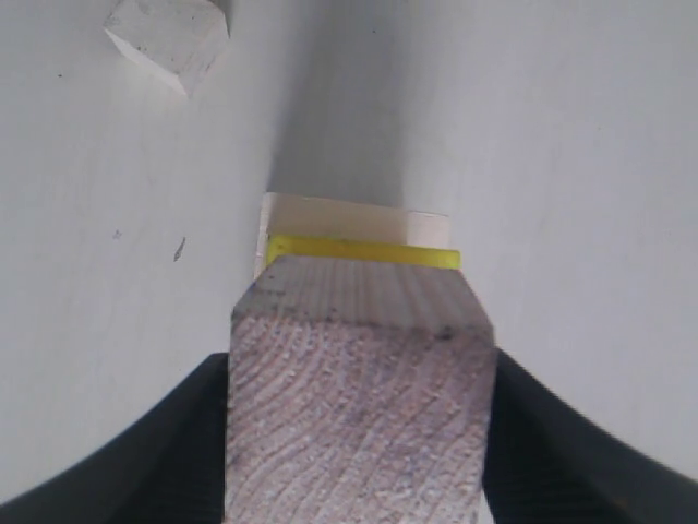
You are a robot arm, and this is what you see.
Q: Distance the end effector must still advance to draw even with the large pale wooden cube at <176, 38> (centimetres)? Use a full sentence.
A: The axial distance from the jaws to the large pale wooden cube at <176, 38> is 17.4 cm.
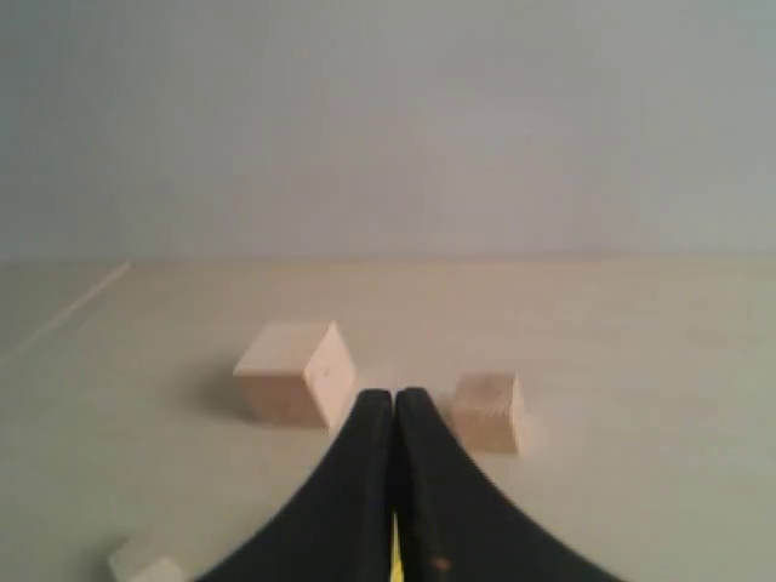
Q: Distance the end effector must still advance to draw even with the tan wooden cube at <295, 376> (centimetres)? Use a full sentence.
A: The axial distance from the jaws to the tan wooden cube at <295, 376> is 37.1 cm.
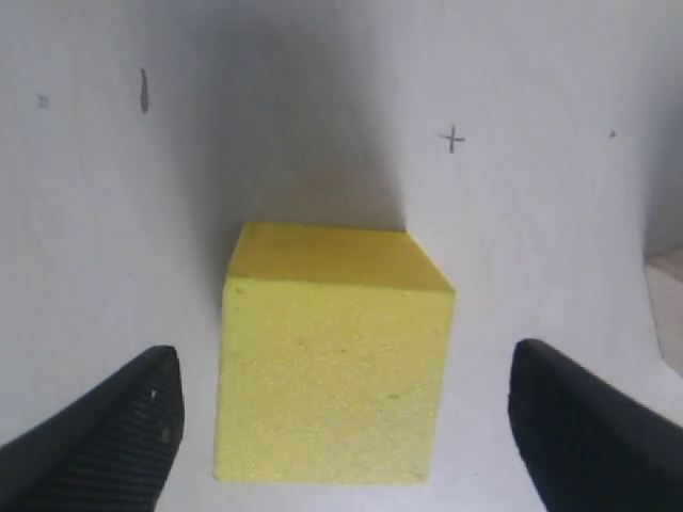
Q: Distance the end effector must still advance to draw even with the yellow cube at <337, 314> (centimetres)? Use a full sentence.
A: The axial distance from the jaws to the yellow cube at <337, 314> is 1.9 cm.
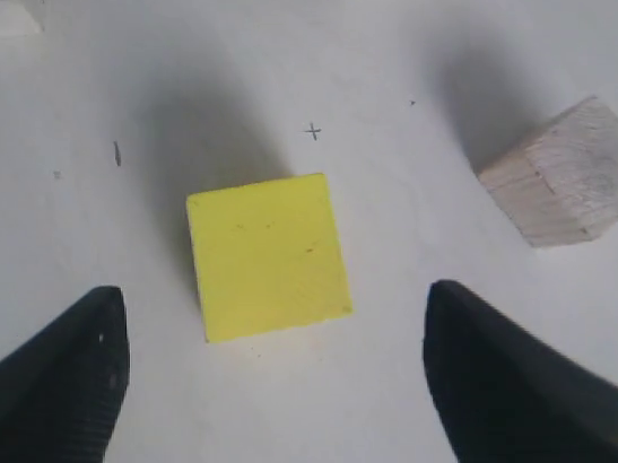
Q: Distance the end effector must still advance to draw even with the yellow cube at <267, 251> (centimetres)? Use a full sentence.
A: The axial distance from the jaws to the yellow cube at <267, 251> is 10.1 cm.
